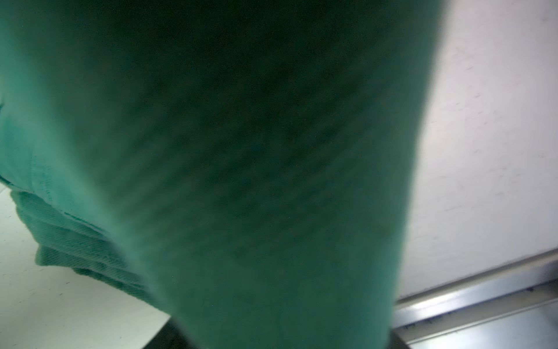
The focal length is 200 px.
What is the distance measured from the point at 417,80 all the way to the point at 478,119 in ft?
0.126

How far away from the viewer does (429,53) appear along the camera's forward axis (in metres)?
0.114

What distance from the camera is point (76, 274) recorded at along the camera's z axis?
0.495ft

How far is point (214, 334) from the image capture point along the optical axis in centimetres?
7.8

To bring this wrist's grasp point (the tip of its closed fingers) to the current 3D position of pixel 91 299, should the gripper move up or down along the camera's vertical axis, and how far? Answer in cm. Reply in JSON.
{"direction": "down", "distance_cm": 4.0}

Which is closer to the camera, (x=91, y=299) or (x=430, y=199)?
(x=430, y=199)

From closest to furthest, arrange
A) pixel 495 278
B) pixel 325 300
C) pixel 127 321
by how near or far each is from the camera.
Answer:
1. pixel 325 300
2. pixel 495 278
3. pixel 127 321

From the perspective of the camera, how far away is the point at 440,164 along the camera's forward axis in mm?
112

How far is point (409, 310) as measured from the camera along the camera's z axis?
11.2 centimetres

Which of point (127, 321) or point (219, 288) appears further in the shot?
point (127, 321)

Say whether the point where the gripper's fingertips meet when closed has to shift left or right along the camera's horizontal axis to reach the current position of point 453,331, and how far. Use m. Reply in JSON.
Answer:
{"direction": "right", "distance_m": 0.098}

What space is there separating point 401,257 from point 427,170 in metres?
0.049

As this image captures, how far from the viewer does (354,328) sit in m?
0.069

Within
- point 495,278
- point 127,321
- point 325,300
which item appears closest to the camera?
point 325,300

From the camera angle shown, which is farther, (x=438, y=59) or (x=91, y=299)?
(x=91, y=299)

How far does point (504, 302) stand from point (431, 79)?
121 millimetres

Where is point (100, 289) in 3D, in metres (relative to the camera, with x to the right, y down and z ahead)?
(-0.133, 0.083, 0.147)

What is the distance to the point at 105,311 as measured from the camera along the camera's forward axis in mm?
146

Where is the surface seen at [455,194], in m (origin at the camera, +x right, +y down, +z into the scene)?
(0.101, 0.012, 0.110)

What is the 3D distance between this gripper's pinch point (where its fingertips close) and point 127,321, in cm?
13.0

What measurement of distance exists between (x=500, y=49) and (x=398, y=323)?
156mm

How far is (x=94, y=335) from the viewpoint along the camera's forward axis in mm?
147

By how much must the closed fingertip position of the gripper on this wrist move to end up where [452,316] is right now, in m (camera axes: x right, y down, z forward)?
(0.098, 0.025, 0.013)

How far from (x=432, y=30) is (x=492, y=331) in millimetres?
160

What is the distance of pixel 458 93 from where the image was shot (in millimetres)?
112

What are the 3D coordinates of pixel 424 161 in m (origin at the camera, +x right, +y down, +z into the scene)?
(0.086, -0.006, 0.113)

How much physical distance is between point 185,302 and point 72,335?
153 mm
